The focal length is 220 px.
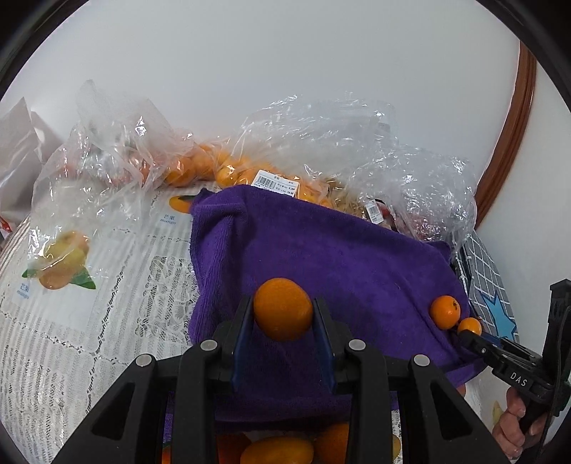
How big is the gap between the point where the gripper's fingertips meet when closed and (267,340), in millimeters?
34

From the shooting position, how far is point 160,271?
16.0 centimetres

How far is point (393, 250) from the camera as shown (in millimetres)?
285

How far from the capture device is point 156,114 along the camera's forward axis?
0.18 m

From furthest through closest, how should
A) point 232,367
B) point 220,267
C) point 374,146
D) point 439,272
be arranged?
point 374,146 → point 439,272 → point 220,267 → point 232,367

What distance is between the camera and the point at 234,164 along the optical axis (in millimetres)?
278

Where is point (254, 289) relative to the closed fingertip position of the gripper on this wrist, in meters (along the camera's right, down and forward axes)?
(-0.022, 0.000, 0.045)

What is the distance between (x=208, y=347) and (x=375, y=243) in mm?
260

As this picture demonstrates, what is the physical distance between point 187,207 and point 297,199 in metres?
0.13

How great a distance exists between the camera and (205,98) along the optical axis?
0.905 ft

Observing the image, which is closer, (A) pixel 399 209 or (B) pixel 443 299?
(B) pixel 443 299

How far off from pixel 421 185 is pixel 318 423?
0.39m

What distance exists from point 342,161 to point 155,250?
0.970ft

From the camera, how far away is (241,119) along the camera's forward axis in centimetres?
29.7

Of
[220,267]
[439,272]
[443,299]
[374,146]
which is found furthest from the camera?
[374,146]

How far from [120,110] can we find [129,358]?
0.25m

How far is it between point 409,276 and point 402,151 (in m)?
0.21

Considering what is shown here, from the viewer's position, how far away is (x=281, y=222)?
243 millimetres

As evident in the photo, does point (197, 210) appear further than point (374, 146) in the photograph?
No

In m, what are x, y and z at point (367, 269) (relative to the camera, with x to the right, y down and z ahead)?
(0.103, 0.027, 0.249)

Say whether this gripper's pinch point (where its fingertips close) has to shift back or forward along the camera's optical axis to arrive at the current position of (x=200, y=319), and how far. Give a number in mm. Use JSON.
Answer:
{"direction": "back", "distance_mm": 23}

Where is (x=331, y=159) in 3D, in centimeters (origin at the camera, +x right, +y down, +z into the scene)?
(7.8, -14.0, 32.3)

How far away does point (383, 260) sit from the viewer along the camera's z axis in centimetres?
27.1

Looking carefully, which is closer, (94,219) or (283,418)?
(283,418)

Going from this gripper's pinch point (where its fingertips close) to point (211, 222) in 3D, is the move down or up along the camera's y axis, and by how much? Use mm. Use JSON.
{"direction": "up", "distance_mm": 54}

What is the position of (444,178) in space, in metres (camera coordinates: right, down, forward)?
(0.269, -0.114, 0.277)

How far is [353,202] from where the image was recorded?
309 mm
